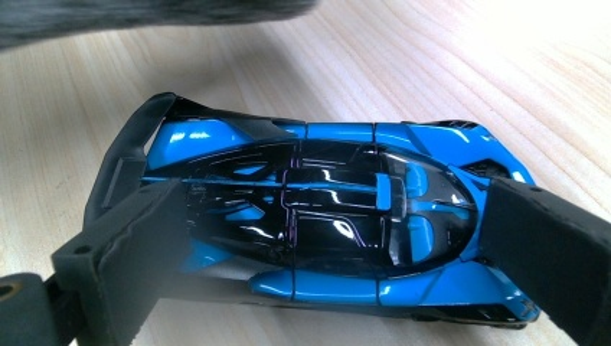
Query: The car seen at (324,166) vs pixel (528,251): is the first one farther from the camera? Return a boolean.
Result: True
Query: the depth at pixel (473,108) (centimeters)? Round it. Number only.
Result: 14
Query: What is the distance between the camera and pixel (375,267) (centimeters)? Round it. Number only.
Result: 9
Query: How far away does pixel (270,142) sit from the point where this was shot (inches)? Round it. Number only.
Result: 4
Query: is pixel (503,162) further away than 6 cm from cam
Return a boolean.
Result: True
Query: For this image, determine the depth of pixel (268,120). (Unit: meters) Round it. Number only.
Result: 0.11
